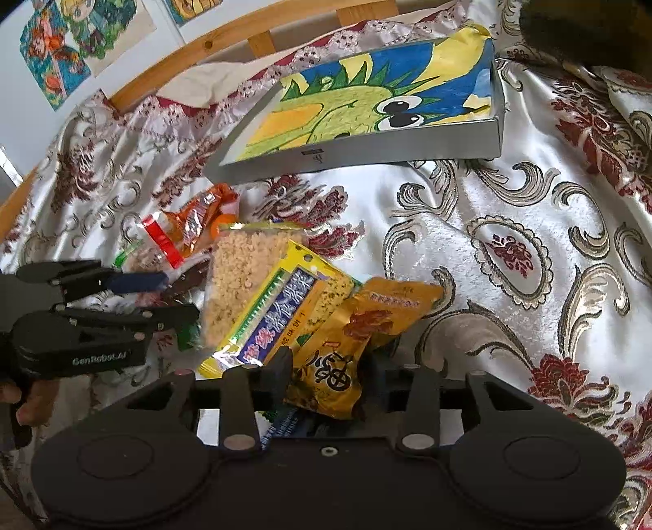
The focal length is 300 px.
In the comparison between the point at (547, 276) and the point at (365, 242), the closer to the camera is the point at (547, 276).
The direct distance between the point at (344, 83) and the point at (87, 284) works out to 42.0 centimetres.
The point at (485, 392) has a depth from the camera of 7.3 centimetres.
The point at (151, 321) and the point at (485, 392) sit about 18.4 centimetres from each other.
Measured from the camera, the farther of the point at (87, 284) and the point at (582, 288) is the point at (87, 284).
Comparing how far the point at (344, 83) and the point at (151, 321) are from the camera, the farther is the point at (344, 83).
The distance from the point at (547, 276) to the point at (365, 242) is 13.1 centimetres.
